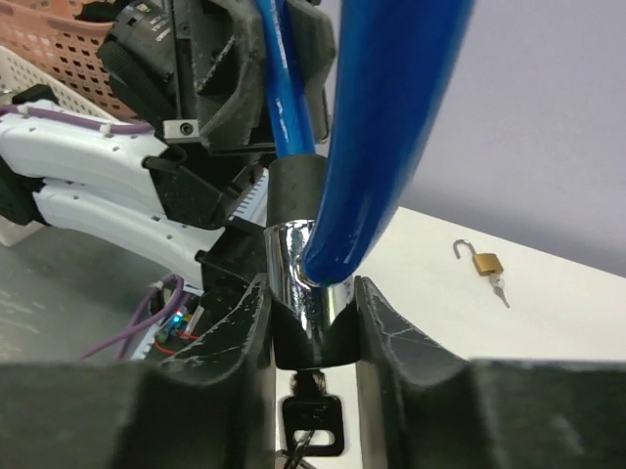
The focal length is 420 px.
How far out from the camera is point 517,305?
58.1 cm

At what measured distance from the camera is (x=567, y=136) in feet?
1.812

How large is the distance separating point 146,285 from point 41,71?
0.378m

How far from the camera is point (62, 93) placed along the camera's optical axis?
0.631 meters

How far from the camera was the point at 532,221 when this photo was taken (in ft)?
2.188

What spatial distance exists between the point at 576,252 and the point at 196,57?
2.311 ft

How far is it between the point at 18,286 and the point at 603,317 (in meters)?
0.769

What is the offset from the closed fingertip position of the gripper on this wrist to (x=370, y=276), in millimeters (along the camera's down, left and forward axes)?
(40, -77, 434)

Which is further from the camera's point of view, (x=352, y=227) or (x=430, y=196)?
(x=430, y=196)

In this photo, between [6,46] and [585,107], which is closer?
[585,107]

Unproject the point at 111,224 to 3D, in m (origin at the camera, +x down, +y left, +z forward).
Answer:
(-0.010, 0.201, 0.426)

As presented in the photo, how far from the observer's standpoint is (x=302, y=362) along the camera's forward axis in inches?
4.27

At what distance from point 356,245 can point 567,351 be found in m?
0.590

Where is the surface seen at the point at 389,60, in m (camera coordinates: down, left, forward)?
(-0.017, -0.007, 0.040)

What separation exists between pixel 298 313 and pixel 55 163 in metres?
0.362

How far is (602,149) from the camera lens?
55.0 cm

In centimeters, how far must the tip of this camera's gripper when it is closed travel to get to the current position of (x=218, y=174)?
18.8

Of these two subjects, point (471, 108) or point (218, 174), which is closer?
point (218, 174)

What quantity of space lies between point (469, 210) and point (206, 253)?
46.4cm

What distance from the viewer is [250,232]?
0.420m

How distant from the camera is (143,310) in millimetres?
503

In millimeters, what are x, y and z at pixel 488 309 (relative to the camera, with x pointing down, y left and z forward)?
(102, -241, 570)

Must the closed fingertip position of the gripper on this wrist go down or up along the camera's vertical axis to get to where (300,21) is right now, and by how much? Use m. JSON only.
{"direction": "up", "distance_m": 0.080}

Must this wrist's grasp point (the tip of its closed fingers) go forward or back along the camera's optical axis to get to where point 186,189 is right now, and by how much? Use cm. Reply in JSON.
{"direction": "forward", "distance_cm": 17.1}

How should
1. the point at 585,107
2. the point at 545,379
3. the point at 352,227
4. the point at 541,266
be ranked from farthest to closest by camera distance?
the point at 541,266 > the point at 585,107 > the point at 352,227 > the point at 545,379

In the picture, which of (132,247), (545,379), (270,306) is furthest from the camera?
(132,247)

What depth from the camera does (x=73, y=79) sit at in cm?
68.5
